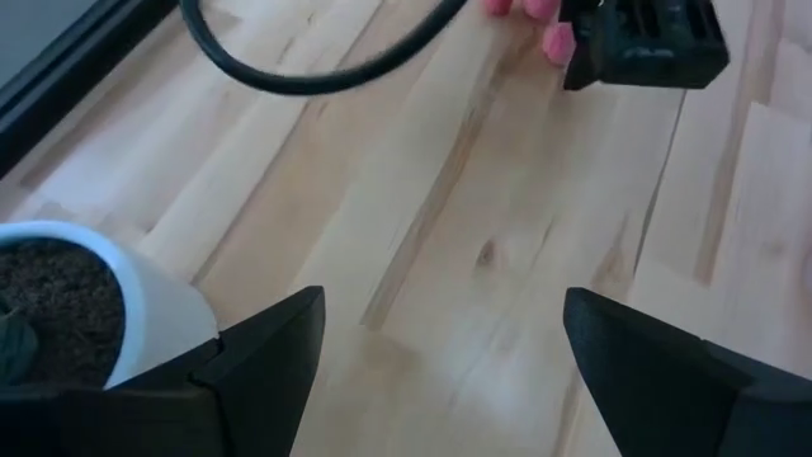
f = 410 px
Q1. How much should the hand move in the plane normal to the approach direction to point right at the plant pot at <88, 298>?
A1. Left 5.6 inches; down 1.0 inches

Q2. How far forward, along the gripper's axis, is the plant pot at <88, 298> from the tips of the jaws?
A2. 1.9 inches

